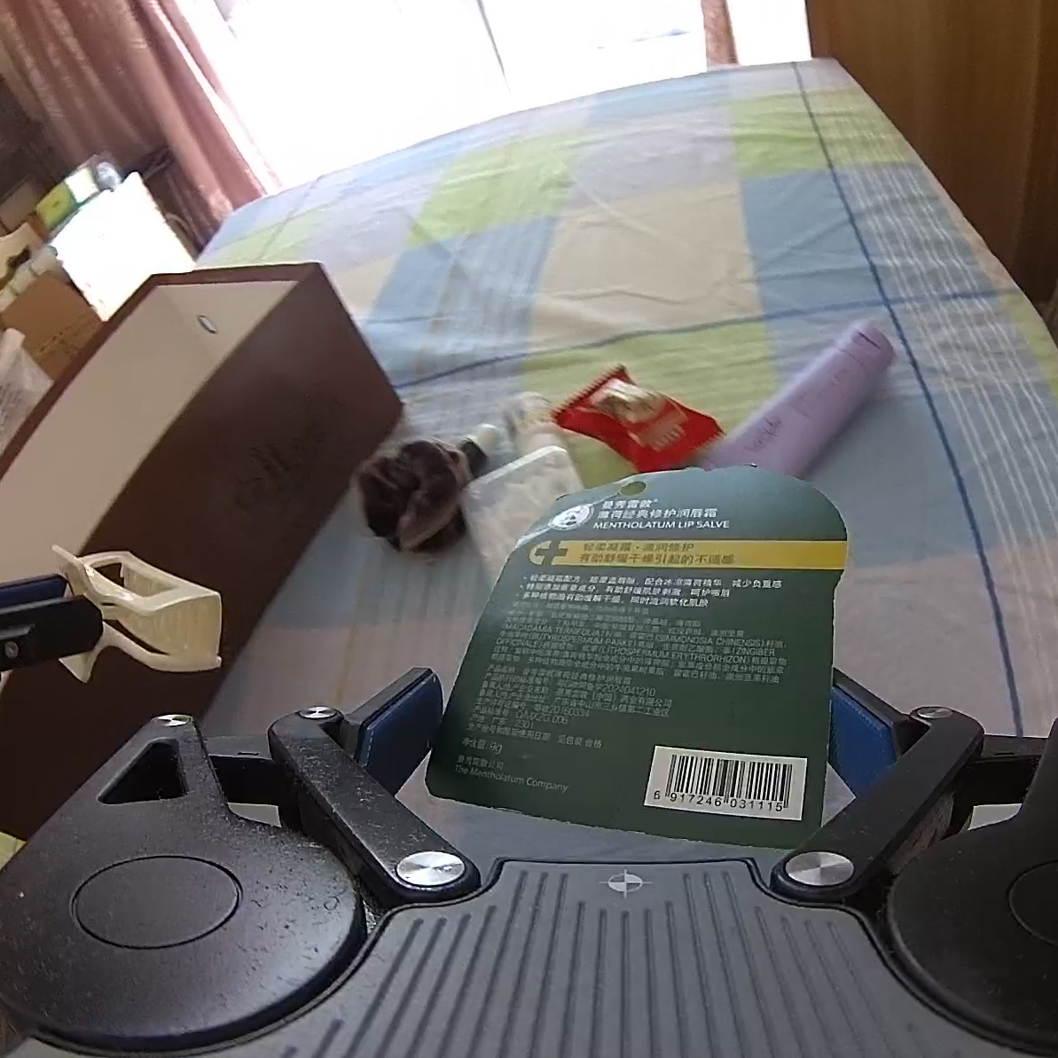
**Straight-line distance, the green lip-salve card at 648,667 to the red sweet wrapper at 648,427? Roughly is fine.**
about 8 inches

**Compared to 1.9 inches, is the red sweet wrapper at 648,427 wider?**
no

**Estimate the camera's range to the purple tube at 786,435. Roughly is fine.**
about 12 inches

